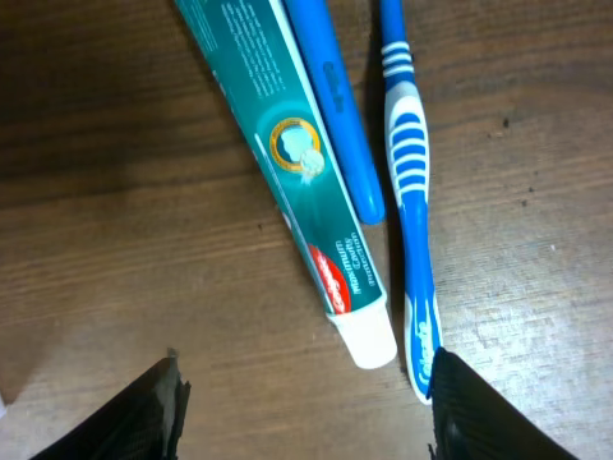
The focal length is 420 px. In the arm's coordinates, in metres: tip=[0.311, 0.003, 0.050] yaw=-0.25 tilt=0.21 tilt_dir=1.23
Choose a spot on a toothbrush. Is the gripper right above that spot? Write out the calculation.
Toothbrush: at (404, 116)
Spot straight below the gripper: (286, 287)
Offset right in the picture ≈ 0.035 m
Offset up in the picture ≈ 0.061 m
Picture right, in the arm's axes = (cos(yaw), sin(yaw)) = (cos(-0.25), sin(-0.25)) = (0.969, -0.247)
Picture up, in the arm's axes = (-sin(yaw), cos(yaw)) = (0.247, 0.969)
Move = offset right × picture right + offset up × picture up = 0.035 × (0.969, -0.247) + 0.061 × (0.247, 0.969) = (0.049, 0.050) m
Target = tip + move = (0.311, 0.003) + (0.049, 0.050) = (0.360, 0.053) m
Length of the move = √(0.049² + 0.050²) = 0.070 m
Lined up (within 0.02 m)? 0.070 ≥ 0.02, so no
